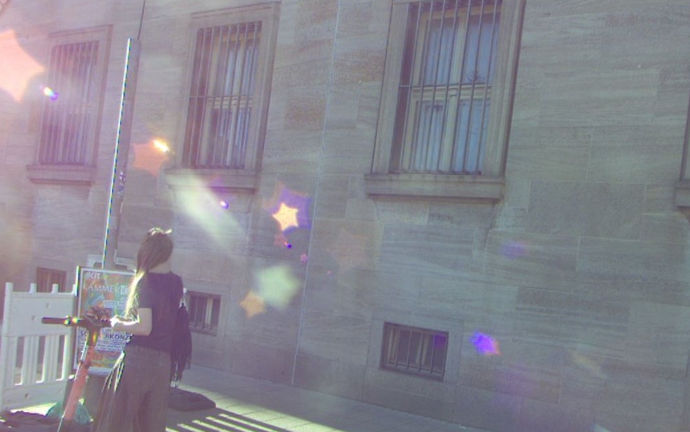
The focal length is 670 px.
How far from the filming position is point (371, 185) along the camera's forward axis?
26.0ft

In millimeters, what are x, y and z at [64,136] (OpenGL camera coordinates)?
(-4603, 1238, -11311)

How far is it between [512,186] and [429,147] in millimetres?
1158

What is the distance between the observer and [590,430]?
20.7 feet

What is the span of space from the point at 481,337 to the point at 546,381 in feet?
2.67

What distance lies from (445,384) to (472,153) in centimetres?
253

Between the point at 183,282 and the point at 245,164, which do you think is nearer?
the point at 183,282

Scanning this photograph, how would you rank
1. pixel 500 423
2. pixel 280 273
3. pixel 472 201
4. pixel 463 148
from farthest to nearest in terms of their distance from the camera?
pixel 280 273
pixel 463 148
pixel 472 201
pixel 500 423

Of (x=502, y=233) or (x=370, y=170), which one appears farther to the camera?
(x=370, y=170)

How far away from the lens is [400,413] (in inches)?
288

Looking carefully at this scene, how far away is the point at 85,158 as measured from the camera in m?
10.9

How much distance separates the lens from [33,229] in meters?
11.5

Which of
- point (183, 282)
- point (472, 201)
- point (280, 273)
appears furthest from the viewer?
point (280, 273)

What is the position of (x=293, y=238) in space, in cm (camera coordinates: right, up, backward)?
(-66, -29, -856)

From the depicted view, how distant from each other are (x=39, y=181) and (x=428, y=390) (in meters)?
7.74

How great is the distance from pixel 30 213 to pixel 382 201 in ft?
22.4

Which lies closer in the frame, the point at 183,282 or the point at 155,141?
the point at 183,282

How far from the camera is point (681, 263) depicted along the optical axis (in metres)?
6.17

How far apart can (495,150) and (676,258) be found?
2.10m

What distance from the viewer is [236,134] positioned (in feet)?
30.6

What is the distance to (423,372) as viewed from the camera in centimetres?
745

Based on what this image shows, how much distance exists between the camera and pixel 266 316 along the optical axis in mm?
8608

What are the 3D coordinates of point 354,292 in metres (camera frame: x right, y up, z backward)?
(0.12, -0.89, -7.98)
